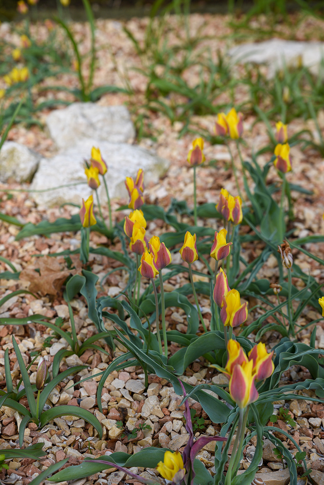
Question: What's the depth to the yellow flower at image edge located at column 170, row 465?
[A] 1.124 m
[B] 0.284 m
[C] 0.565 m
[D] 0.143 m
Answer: C

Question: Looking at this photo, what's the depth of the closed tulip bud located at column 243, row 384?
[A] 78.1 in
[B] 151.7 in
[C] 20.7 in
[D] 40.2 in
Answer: C

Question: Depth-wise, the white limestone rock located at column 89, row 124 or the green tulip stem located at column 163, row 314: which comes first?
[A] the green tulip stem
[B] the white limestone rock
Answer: A

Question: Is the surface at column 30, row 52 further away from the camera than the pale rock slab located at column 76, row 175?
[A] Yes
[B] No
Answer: A

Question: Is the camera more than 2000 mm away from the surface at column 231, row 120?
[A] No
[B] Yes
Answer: A

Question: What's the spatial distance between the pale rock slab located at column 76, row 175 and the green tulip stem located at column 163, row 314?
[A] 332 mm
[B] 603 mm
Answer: B

